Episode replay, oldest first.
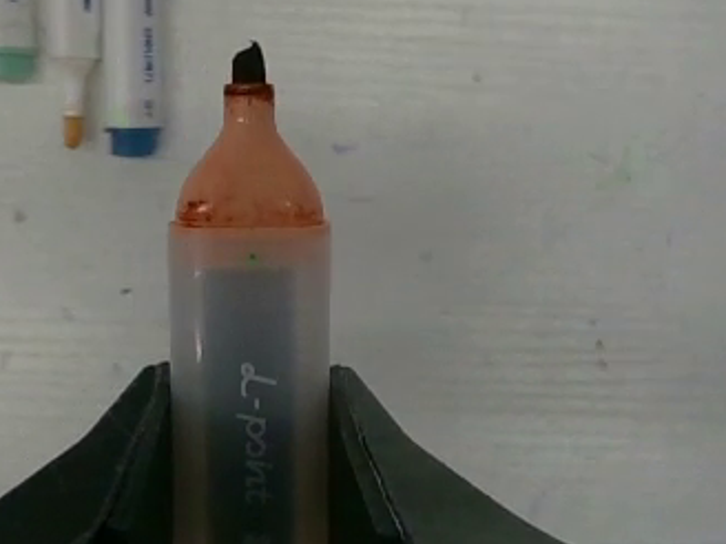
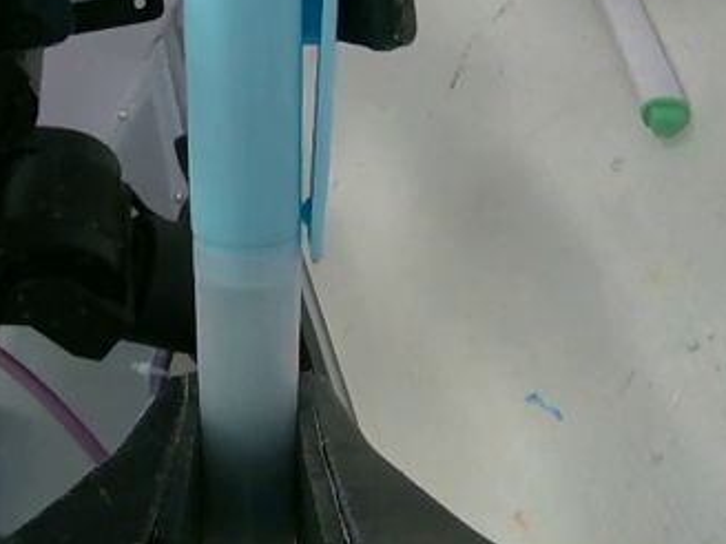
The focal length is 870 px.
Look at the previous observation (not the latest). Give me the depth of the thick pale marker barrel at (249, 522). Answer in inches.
The distance between the lens and the thick pale marker barrel at (249, 522) is 4.8 inches.
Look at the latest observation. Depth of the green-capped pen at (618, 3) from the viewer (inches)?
Relative to the camera, the green-capped pen at (618, 3) sits at a depth of 11.6 inches.
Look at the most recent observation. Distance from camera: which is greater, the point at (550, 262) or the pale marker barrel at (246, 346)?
Between the point at (550, 262) and the pale marker barrel at (246, 346), the more distant from the lens is the point at (550, 262).
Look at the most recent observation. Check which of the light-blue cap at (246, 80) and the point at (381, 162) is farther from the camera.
Seen from the camera, of the light-blue cap at (246, 80) and the point at (381, 162) the further one is the point at (381, 162).
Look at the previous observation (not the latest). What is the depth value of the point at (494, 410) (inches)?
The z-distance from the camera to the point at (494, 410) is 8.4 inches.
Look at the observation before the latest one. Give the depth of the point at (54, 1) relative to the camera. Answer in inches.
The camera sees the point at (54, 1) at a depth of 7.4 inches.
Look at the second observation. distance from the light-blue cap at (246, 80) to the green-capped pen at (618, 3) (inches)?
The straight-line distance between the light-blue cap at (246, 80) and the green-capped pen at (618, 3) is 8.9 inches.
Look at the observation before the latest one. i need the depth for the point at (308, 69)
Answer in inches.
The range from the camera to the point at (308, 69) is 7.8 inches.
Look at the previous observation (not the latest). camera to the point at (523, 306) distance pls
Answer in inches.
Relative to the camera, the point at (523, 306) sits at a depth of 8.2 inches.
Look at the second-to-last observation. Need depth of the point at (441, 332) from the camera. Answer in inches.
The distance between the lens and the point at (441, 332) is 8.2 inches.
